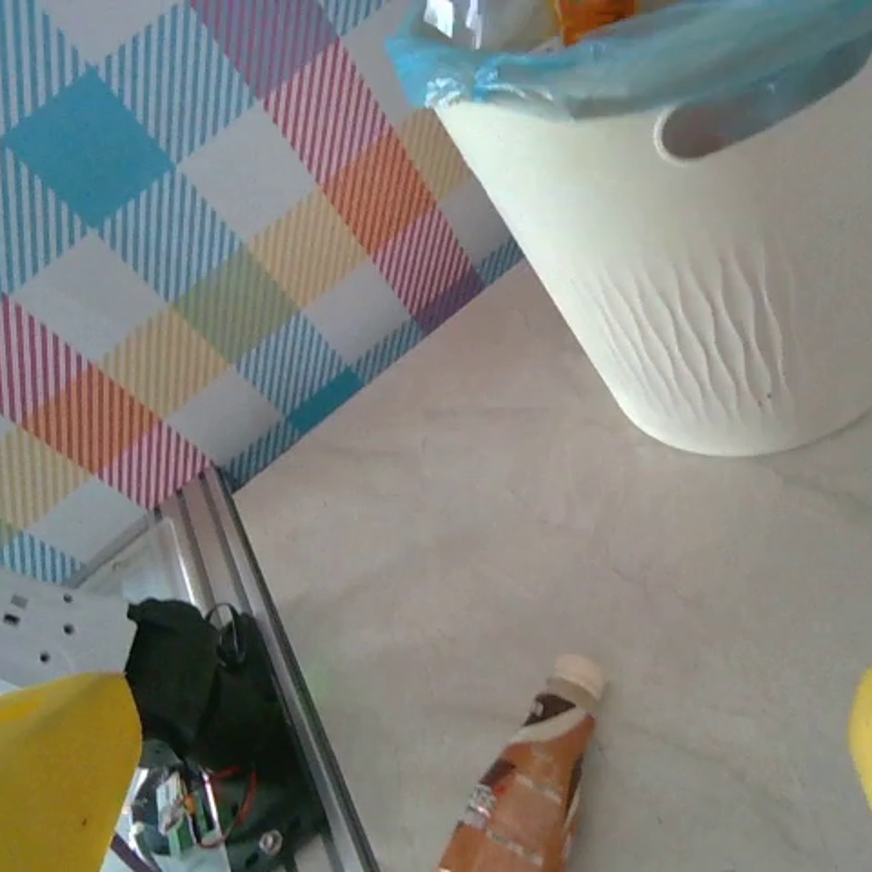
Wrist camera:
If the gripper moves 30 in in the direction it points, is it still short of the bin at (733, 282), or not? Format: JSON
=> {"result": false}
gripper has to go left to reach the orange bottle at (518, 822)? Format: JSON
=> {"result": false}
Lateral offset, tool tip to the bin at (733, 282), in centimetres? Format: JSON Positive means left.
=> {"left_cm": -12.2}
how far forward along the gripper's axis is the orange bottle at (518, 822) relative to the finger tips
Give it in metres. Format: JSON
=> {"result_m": 0.168}
